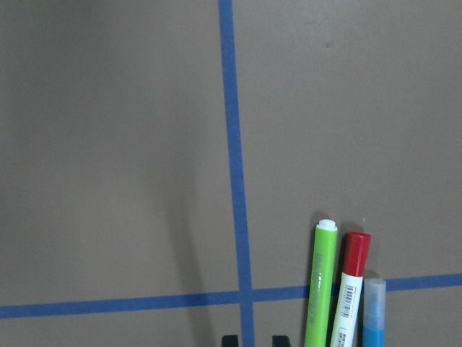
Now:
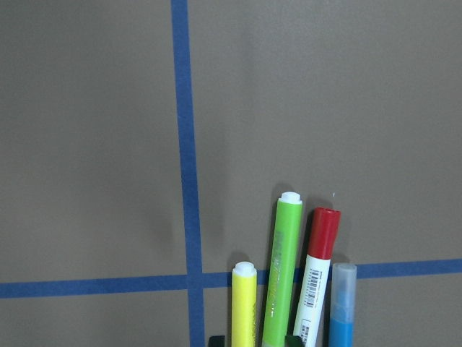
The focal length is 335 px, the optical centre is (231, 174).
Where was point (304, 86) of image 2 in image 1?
[336, 127]
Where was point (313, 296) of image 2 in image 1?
[349, 308]
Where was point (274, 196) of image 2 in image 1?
[312, 222]
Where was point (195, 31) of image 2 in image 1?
[242, 85]
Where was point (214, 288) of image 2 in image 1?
[262, 301]
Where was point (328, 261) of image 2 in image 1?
[361, 277]
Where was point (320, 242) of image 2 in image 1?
[354, 262]
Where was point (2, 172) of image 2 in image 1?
[84, 209]
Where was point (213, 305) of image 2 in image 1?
[261, 316]
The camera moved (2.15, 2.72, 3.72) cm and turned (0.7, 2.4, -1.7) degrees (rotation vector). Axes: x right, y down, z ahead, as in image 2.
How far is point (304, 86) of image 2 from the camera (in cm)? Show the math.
Same point in image 1: (336, 127)
Lens distortion: small
Without the rotation = (336, 127) rotated by (-0.7, -2.4, 1.7) degrees = (322, 135)
Parallax in y = 135 - 86 = 49 px
Pixels from centre = 135 - 174 = -39 px
Depth = (focal length × move down - pixels from centre × move ahead) / parallax = (335 × 2.72 - (-39) × 3.72) / 49 = (911.2 - (-145.08)) / 49 = 1056.28 / 49 = 21.6 cm
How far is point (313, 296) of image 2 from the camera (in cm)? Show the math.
Same point in image 1: (349, 308)
Lens distortion: small
Without the rotation = (349, 308) rotated by (-0.7, -2.4, 1.7) degrees = (330, 314)
Parallax in y = 314 - 296 = 18 px
Pixels from centre = 314 - 174 = 140 px
Depth = (focal length × move down - pixels from centre × move ahead) / parallax = (335 × 2.72 - 140 × 3.72) / 18 = (911.2 - 520.8) / 18 = 390.4 / 18 = 21.7 cm
